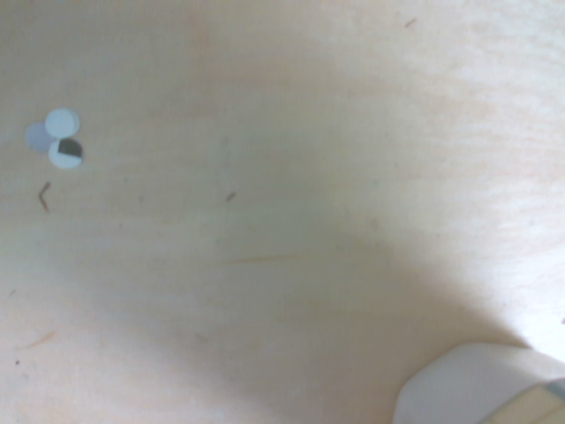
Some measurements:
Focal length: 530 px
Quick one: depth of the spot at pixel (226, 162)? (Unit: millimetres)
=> 154 millimetres.
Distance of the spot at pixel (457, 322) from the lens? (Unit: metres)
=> 0.164 metres.
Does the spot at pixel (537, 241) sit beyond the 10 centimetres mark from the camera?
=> Yes.
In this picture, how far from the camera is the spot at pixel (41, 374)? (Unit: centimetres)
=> 15.9 centimetres.
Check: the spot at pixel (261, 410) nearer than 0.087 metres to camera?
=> No.
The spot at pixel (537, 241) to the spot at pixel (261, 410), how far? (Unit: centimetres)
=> 9.8 centimetres.
